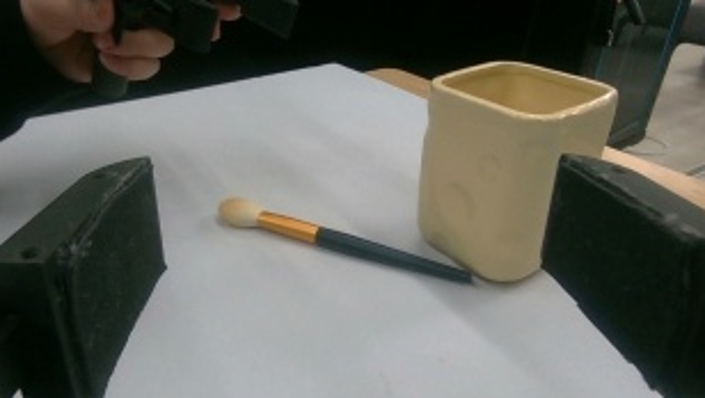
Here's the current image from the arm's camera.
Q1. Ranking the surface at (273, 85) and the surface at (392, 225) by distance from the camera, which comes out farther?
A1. The surface at (273, 85) is farther.

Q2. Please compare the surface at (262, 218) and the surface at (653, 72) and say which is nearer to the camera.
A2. Should be the surface at (262, 218).

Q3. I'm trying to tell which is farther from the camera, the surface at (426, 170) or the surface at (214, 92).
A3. The surface at (214, 92), by depth.

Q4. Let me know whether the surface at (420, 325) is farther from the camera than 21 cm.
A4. Yep

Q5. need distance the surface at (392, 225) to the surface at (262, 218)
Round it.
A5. Just about 9 cm.

